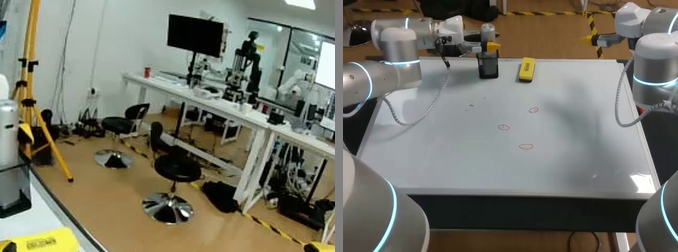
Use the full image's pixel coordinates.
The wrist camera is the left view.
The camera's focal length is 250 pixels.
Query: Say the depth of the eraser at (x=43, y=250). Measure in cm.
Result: 29.5 cm
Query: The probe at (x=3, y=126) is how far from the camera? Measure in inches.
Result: 12.9 in
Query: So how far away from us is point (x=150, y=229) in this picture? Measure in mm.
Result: 1528 mm
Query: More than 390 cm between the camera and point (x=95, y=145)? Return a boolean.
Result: False
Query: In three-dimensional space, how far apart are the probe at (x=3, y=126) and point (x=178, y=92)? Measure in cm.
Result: 189.6 cm
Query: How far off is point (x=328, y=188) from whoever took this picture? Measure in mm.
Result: 2758 mm
